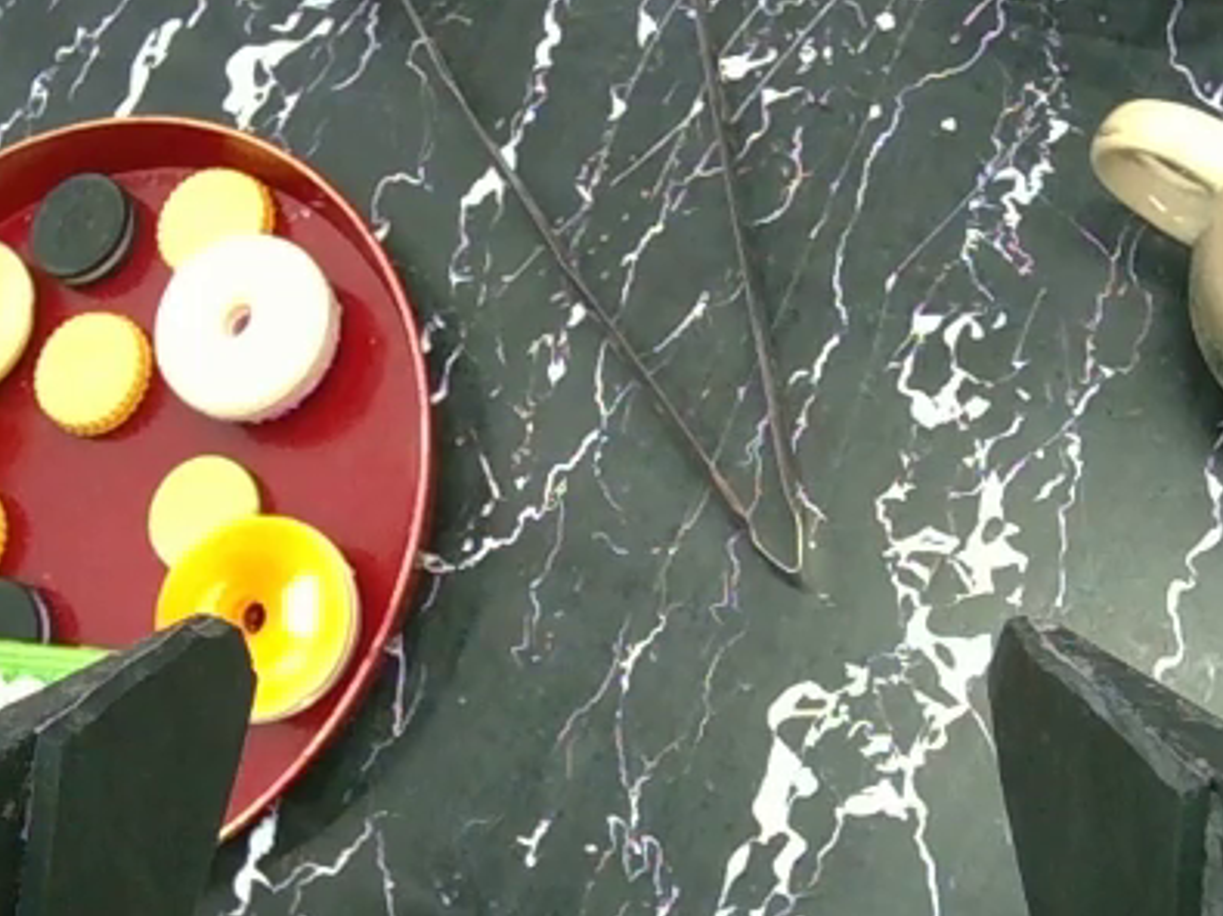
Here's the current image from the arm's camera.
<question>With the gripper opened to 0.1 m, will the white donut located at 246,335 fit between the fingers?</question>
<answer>yes</answer>
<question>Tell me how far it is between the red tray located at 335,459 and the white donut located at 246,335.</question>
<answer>0.054 m</answer>
